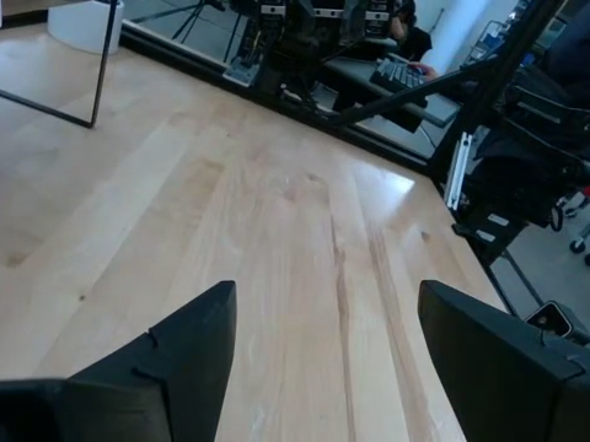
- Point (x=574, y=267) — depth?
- 3344 mm
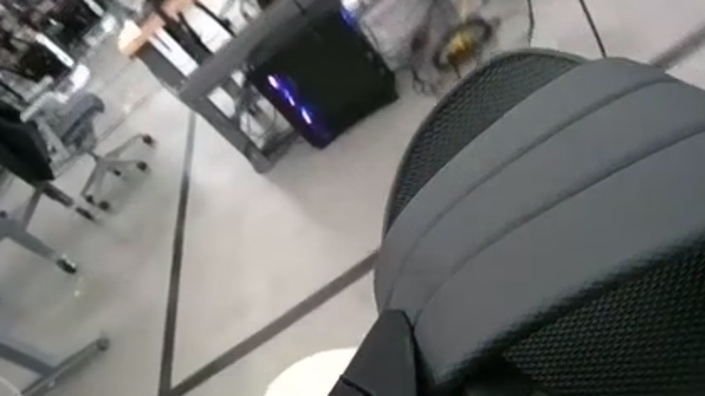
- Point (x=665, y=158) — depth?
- 81 mm
